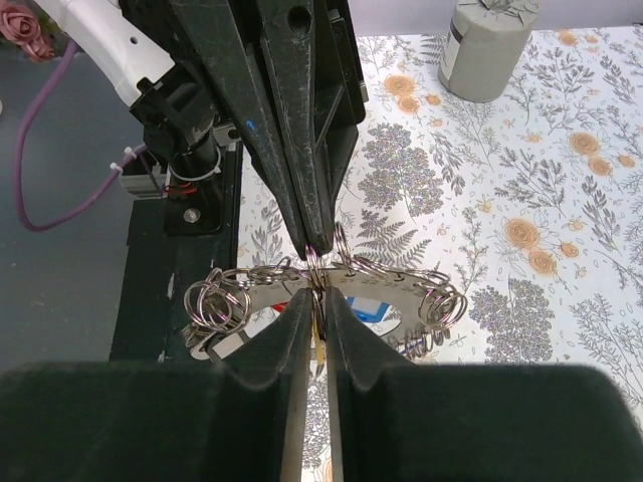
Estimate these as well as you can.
What distance is the point at (325, 26) from the camera at?
15 centimetres
Say which is nearer to the lens: the point at (229, 98) or the point at (49, 29).
The point at (229, 98)
please estimate depth for the point at (115, 342)
41 centimetres
The point at (340, 121) — depth?
19 centimetres
Where along the depth axis is the point at (71, 45), counting from the camera?
36 centimetres
